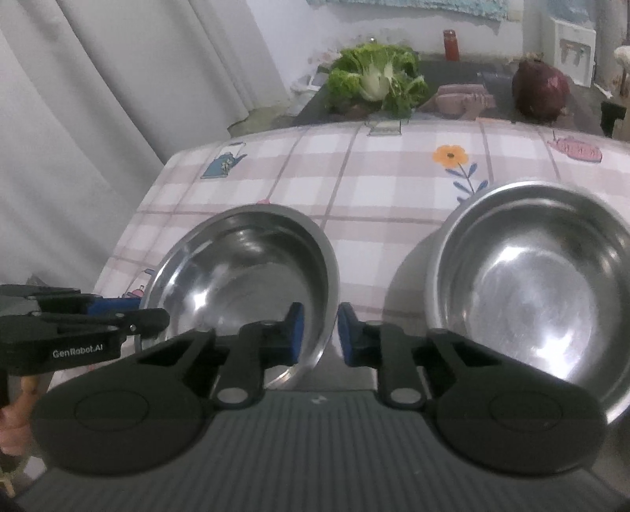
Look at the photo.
Give me the range from the camera to pixel (88, 240). Answer in inches. Spell it out.
Thirty-seven inches.
For this image, determine the depth of pixel (306, 9). Answer in inches. Spell it out.
Fifty-seven inches.
Which one is closer up, pixel (492, 226) or pixel (516, 48)?
Pixel (492, 226).
Camera distance of pixel (212, 28)? Answer in inches. Spell it out.
Forty-six inches.
which of pixel (459, 129) and pixel (213, 115) does the camera see from farther away
Pixel (213, 115).
Judging from the image, how far is pixel (213, 115) from pixel (459, 129)? Answer in inches. Spell it out.
Fifty-six inches.
